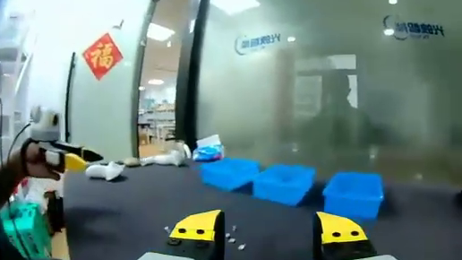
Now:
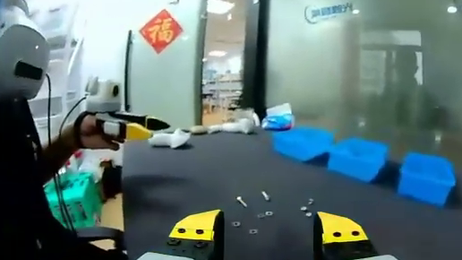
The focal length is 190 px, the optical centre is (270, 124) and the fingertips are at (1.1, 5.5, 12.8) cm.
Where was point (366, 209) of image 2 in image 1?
[291, 231]
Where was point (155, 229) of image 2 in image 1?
out of view
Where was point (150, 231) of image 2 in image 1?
out of view
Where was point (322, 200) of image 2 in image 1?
[247, 226]
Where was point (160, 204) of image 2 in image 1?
[102, 236]
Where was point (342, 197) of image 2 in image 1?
[267, 222]
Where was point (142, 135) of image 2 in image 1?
[80, 166]
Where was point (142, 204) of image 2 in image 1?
[85, 237]
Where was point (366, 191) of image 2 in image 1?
[292, 214]
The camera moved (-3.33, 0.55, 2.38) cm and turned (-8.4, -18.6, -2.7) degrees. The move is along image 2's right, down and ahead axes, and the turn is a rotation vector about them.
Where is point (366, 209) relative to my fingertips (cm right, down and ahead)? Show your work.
Match in image 1: (291, 231)
Lens distortion: too large to triangulate
Depth ≈ 25.7 cm
Right of the camera ≈ 15.6 cm
Down from the camera ≈ 13.7 cm
From the fingertips = (right, down, depth) - fingertips = (15.6, 13.7, 25.7) - (1.1, 5.5, 12.8) = (14.5, 8.2, 12.9) cm
Between the fingers? no
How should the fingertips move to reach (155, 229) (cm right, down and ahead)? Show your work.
Match in image 1: out of view, so can't triangulate
Depth ≈ 18.8 cm
Right of the camera ≈ -15.1 cm
Down from the camera ≈ 13.8 cm
From the fingertips = (right, down, depth) - fingertips = (-15.1, 13.8, 18.8) - (1.1, 5.5, 12.8) = (-16.2, 8.3, 6.0) cm
Between the fingers? no
